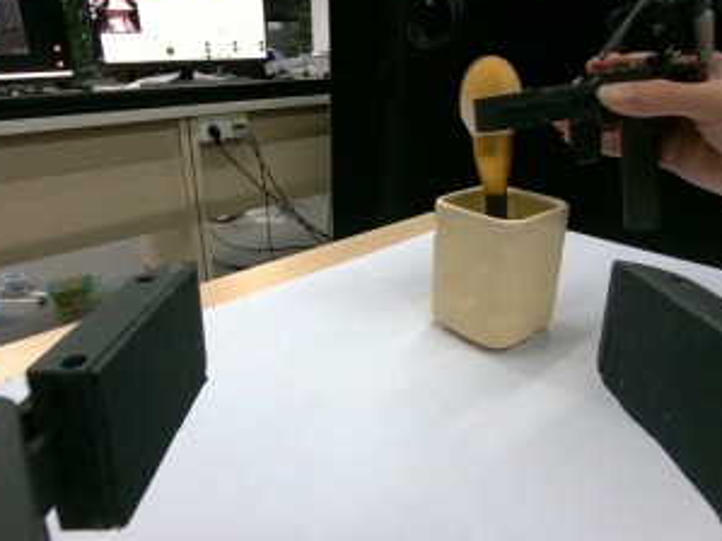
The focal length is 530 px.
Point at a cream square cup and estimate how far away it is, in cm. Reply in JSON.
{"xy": [496, 254], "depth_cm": 37.8}
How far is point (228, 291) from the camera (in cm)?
54.9
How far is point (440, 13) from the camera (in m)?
1.34
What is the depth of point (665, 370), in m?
0.09
